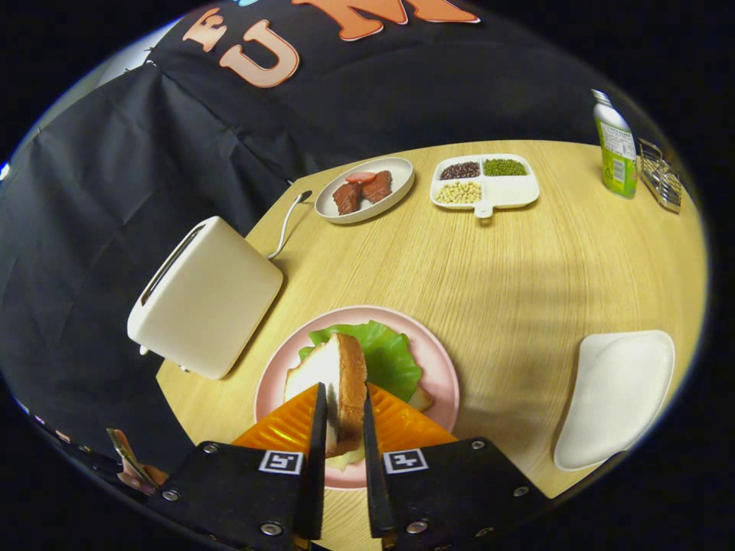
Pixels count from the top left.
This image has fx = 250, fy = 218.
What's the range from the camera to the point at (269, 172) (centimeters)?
Roughly 96.1 cm from the viewpoint.
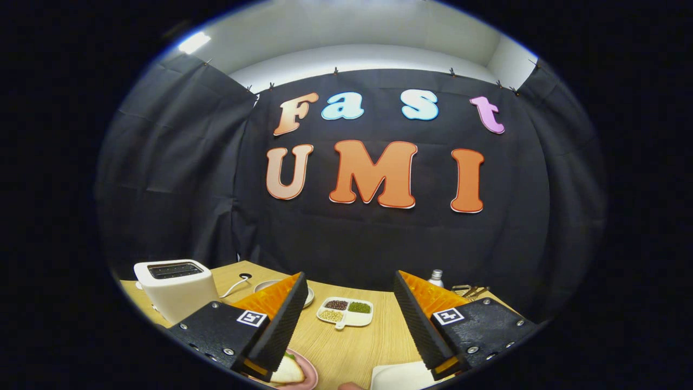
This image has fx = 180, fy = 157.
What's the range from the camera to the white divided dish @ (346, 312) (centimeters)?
Roughly 42.2 cm from the viewpoint.
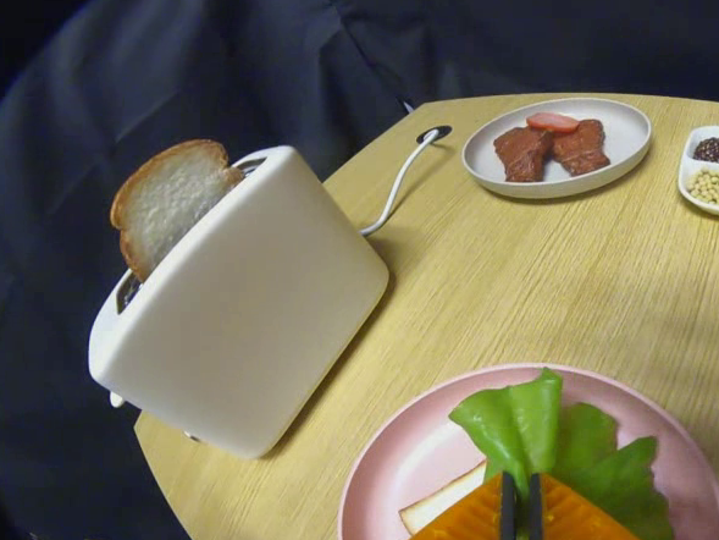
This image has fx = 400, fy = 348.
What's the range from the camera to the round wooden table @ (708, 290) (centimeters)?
Roughly 18.5 cm from the viewpoint.
